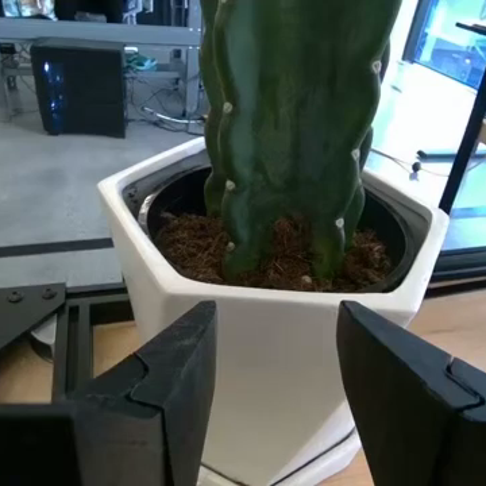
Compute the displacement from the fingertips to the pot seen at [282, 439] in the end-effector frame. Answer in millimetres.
8 mm right; 85 mm down; 50 mm forward
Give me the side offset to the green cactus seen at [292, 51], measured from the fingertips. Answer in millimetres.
5 mm right
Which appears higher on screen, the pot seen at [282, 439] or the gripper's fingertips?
the gripper's fingertips
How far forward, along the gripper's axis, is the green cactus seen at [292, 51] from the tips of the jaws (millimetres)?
47 mm
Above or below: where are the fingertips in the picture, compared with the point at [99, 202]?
below
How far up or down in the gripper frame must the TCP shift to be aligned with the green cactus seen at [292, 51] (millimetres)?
66 mm up
